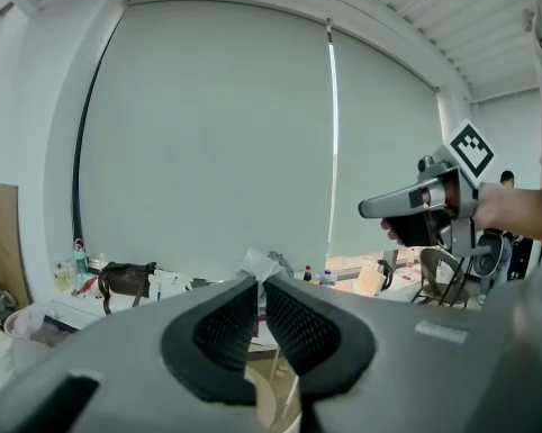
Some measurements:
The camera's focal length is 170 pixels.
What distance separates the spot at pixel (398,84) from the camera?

116.5 cm

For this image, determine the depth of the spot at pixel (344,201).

115.9 cm

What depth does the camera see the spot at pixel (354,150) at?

112.3 cm

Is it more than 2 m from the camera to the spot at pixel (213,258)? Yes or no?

no

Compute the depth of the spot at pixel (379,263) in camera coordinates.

124.1 cm

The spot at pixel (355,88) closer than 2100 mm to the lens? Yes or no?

yes

